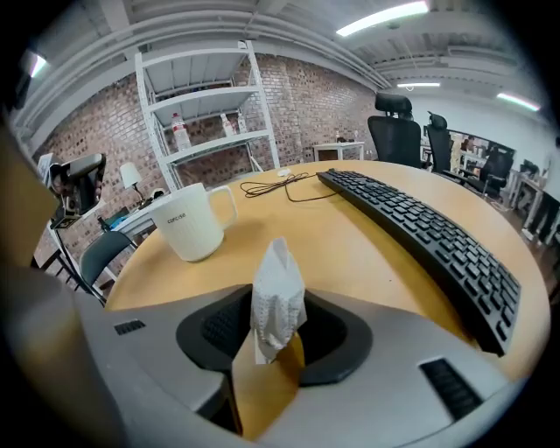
1. Give a pixel on the cup, and its distance along the optical axis in m.
194,225, 0.16 m
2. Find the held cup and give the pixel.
not in view
3. Compare the depth of the point at 389,219 and the point at 313,170. Which is farther?
point at 313,170
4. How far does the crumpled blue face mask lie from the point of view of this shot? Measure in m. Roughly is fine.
not in this picture
